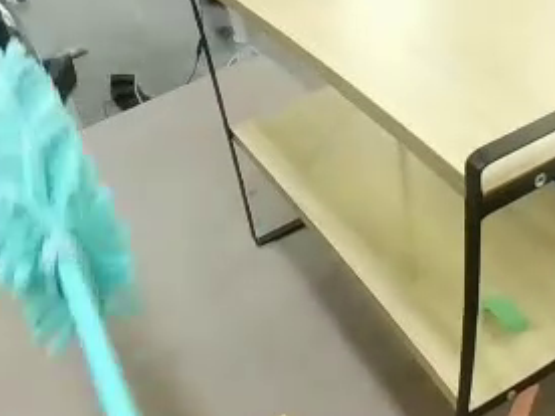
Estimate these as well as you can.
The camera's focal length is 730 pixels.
Checking: how far is the green scrap @ (505, 312) from my camera right now?
50.7 centimeters

I need to know which is nearer the camera, the surface at (196, 135) or the surface at (236, 232).
The surface at (236, 232)

Which one is deeper in the image, the surface at (11, 382) or the surface at (455, 280)?
The surface at (11, 382)

If I drew a straight line from the surface at (445, 195) to the green scrap @ (505, 312), how long would it be?
13.5 centimeters

What's the camera's distance to the surface at (159, 109)?
109.7 centimeters

Let me know the depth of the surface at (308, 81).
107.8 centimeters

In the actual world, the surface at (159, 109) is how far from the surface at (236, 232)?
32.3 centimeters

